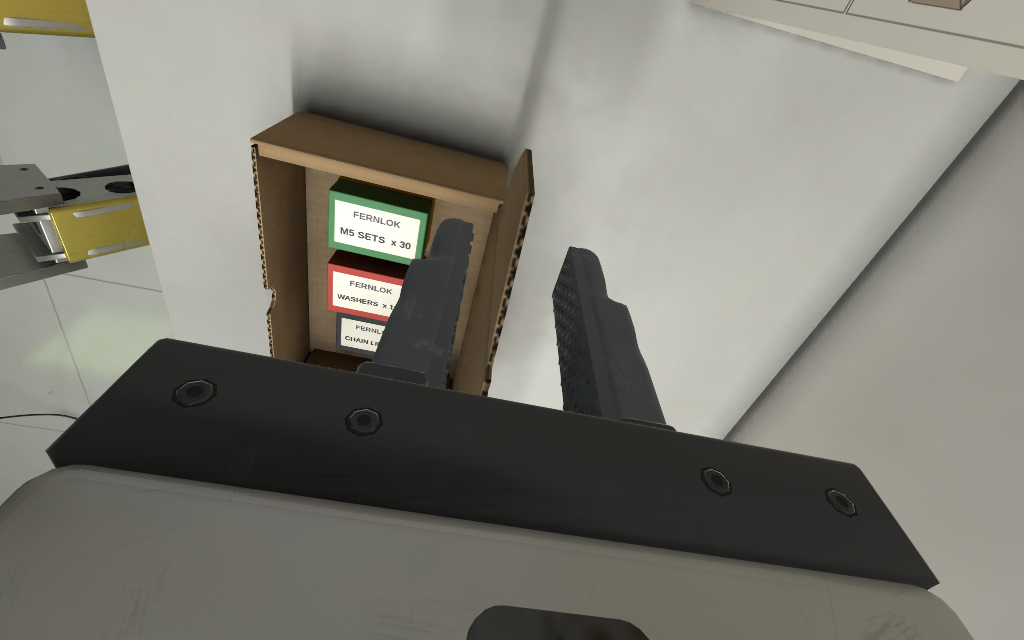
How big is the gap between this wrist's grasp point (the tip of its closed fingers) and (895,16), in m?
0.202

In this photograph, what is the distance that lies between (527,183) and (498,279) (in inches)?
1.85

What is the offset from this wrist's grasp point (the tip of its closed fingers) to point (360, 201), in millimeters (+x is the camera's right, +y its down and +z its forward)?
(-105, -61, 158)

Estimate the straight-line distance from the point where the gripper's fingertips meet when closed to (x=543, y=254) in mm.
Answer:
237

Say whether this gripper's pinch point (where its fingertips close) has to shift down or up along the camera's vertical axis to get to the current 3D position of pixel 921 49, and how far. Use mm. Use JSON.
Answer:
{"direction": "up", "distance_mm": 93}

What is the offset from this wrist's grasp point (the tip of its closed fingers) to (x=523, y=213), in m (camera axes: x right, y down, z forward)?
(0.003, -0.017, 0.007)

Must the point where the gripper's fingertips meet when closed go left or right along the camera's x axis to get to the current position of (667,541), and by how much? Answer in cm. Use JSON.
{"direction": "right", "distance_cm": 1.8}

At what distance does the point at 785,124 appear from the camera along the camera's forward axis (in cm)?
31.9

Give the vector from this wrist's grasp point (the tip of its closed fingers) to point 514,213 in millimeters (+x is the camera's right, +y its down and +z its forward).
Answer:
(0, -23, 33)

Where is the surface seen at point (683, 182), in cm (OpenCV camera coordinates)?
(13.1, -10.5, 34.5)

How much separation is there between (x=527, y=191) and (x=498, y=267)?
57mm

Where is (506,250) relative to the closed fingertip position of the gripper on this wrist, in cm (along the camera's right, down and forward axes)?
(-0.3, -0.9, 3.5)

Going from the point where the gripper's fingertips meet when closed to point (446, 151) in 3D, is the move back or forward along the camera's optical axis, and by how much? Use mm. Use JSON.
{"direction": "forward", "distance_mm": 173}

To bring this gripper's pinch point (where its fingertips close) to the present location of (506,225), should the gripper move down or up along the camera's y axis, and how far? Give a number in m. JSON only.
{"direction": "up", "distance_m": 0.024}

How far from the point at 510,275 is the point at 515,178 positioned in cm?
7.3

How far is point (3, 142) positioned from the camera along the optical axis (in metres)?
1.102

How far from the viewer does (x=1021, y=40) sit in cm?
16.5

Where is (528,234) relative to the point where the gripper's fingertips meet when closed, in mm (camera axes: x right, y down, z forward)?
(13, -51, 222)

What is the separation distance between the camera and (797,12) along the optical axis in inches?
8.85

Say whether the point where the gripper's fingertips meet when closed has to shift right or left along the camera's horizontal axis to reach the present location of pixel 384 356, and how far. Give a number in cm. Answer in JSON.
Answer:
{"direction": "left", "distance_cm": 2.5}
